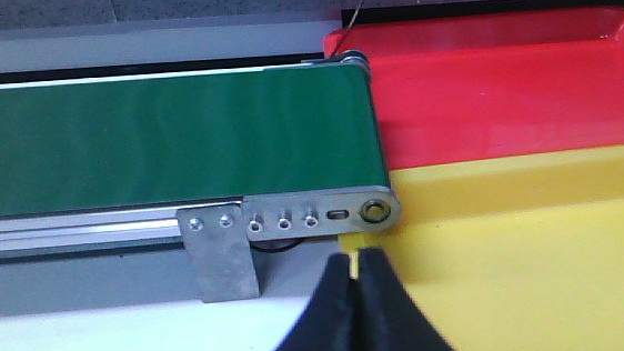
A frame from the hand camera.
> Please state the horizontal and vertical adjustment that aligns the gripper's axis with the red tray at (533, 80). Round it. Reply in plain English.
To center the red tray at (533, 80) on the tool axis, the gripper moves 7in to the right and 2in down.
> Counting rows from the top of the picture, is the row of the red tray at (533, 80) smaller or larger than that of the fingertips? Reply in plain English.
The row number is smaller for the red tray at (533, 80).
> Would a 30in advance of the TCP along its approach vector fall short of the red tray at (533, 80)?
no
